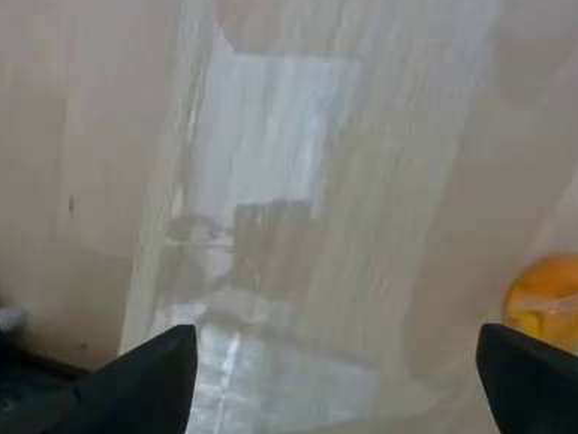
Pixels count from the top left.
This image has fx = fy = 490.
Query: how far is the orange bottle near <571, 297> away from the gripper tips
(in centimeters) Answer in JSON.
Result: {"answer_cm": 7.0}
